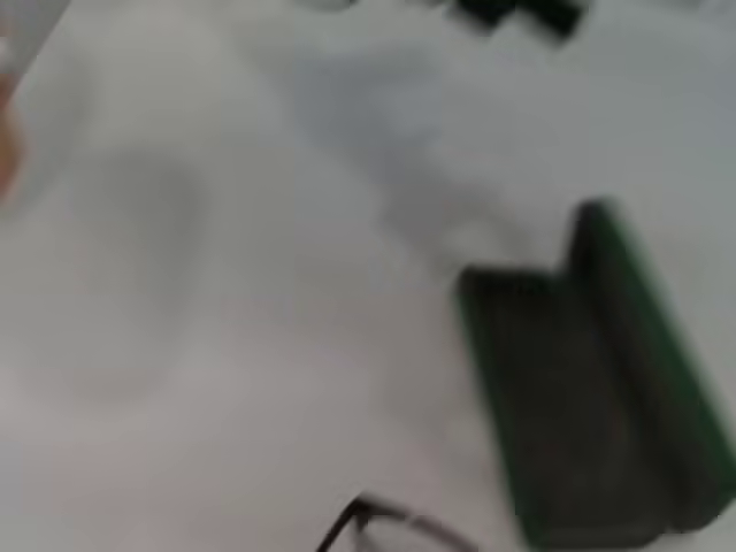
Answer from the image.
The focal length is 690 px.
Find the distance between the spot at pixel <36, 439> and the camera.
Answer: 0.293 m
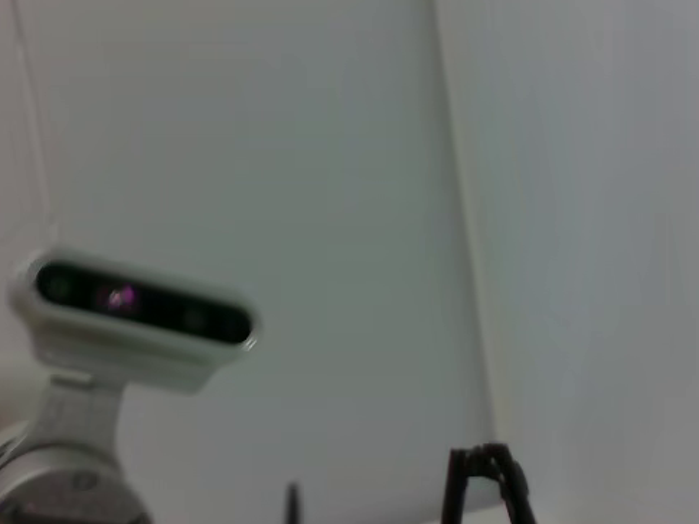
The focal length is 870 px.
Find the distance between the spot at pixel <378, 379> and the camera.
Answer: 0.772 m
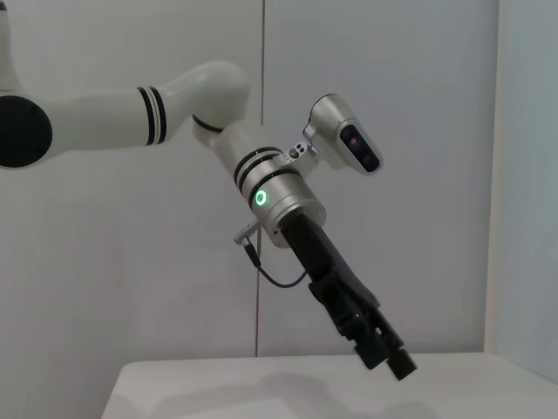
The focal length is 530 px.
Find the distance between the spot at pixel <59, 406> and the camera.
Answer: 0.726 m
